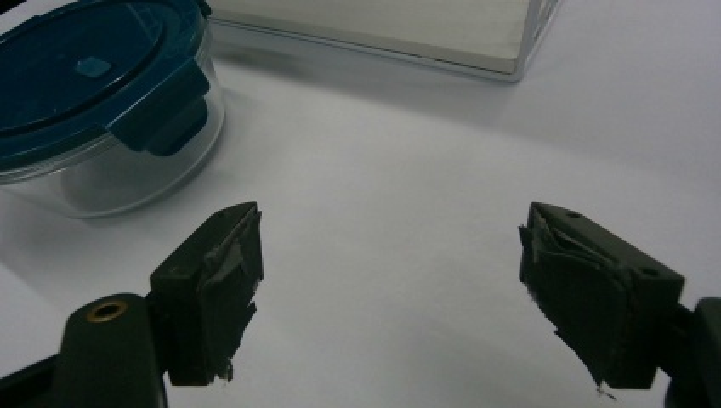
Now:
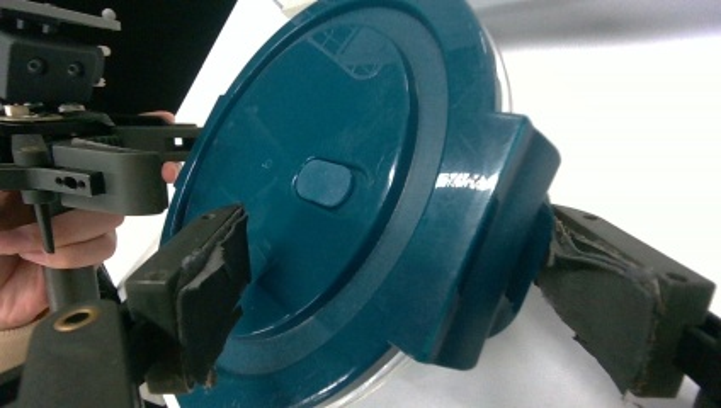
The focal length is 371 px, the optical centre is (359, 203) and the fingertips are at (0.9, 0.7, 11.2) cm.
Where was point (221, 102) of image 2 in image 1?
[35, 20]
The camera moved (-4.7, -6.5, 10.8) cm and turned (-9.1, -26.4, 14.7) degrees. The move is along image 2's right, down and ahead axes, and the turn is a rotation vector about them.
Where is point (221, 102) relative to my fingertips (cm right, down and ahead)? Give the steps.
Match in image 1: (35, 20)
Lens distortion: small
Corrected for the turn = (35, 20) rotated by (9.1, 26.4, -14.7) degrees = (217, 54)
Parallax in y = 54 - 102 = -48 px
Pixels from centre = 54 - 203 = -149 px
Depth = (focal length · move down - pixels from centre · move ahead) / parallax = (371 · (-6.5) - (-149) · 10.8) / (-48) = (-2411.5 - (-1609.2)) / (-48) = -802.3 / (-48) = 16.7 cm
Right of the camera = (x - centre x) · depth / focal length = (221 - 359) · 16.7 / 371 = -6.2 cm
Down from the camera = (y - centre y) · depth / focal length = (102 - 203) · 16.7 / 371 = -4.5 cm
Offset = (right, down, depth) - fingertips = (-6.2, -4.5, 16.7) - (0.9, 0.7, 11.2) = (-7.1, -5.2, 5.5) cm
Between the fingers? no
